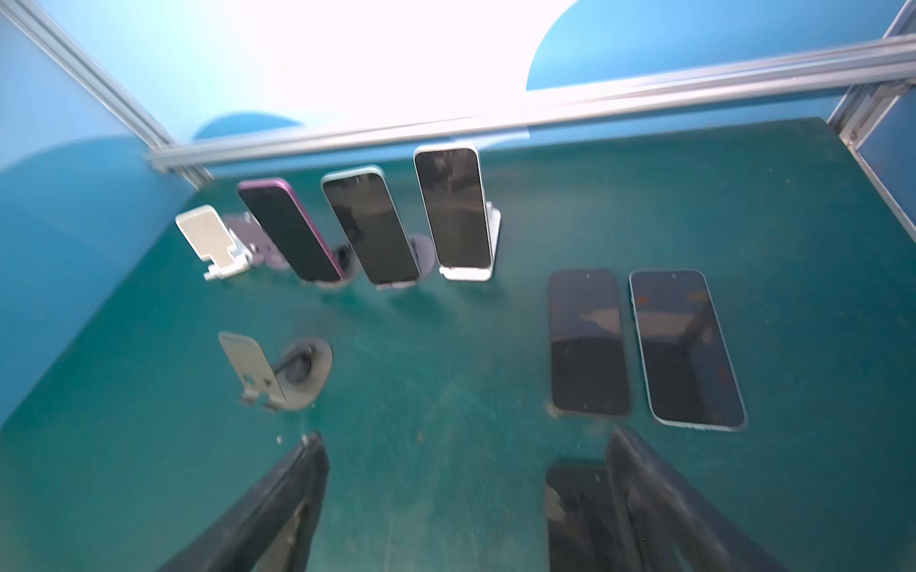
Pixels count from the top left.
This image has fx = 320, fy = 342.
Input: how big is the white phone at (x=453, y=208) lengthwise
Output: 16 centimetres
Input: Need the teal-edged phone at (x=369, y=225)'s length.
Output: 15 centimetres
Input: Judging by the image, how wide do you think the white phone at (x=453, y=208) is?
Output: 7 centimetres
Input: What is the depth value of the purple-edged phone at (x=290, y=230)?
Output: 38 centimetres
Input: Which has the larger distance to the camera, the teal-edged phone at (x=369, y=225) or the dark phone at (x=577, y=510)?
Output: The teal-edged phone
